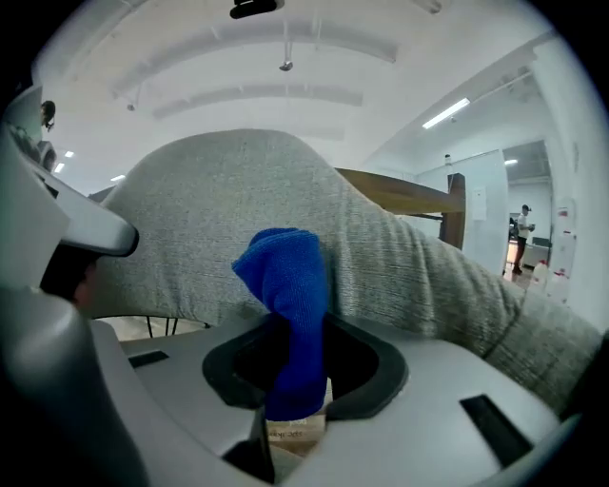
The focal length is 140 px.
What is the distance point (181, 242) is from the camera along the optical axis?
125 millimetres

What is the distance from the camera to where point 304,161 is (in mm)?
139

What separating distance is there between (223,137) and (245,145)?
0.044 metres

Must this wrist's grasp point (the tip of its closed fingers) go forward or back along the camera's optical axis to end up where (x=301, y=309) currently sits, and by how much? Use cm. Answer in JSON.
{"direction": "back", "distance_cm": 2.3}

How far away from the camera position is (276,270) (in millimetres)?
92

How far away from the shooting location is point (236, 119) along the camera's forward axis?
307.2 centimetres

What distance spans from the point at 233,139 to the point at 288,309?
203 mm

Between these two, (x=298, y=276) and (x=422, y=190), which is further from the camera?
(x=422, y=190)

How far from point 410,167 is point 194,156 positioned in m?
4.870

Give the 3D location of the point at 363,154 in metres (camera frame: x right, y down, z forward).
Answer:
(1.320, -1.966, 2.793)

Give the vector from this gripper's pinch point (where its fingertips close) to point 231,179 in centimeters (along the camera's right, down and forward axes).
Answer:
(-7.2, -12.2, 3.3)

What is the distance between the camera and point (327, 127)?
11.573ft

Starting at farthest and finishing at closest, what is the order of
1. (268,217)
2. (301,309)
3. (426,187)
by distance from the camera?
(426,187)
(268,217)
(301,309)

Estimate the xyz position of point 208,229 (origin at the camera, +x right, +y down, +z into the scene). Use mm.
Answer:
(-95, -13, 129)

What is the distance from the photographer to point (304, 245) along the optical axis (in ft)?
0.315

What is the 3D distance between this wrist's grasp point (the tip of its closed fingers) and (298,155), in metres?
0.150

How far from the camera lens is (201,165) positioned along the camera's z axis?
0.142 metres

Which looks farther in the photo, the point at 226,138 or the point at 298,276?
the point at 226,138

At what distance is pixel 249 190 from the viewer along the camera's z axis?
13.6 centimetres

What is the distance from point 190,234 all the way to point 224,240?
0.041 metres

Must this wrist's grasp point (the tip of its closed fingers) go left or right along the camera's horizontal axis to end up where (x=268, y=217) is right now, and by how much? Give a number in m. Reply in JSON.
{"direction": "left", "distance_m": 0.026}

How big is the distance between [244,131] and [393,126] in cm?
273.6

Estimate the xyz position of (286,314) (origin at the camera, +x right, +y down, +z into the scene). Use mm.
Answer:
(-11, 45, 86)

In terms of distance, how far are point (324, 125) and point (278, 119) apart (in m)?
1.314

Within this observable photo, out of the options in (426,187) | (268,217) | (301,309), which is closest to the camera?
(301,309)

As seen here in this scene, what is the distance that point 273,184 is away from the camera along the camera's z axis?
0.447 feet

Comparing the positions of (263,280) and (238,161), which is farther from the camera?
(238,161)
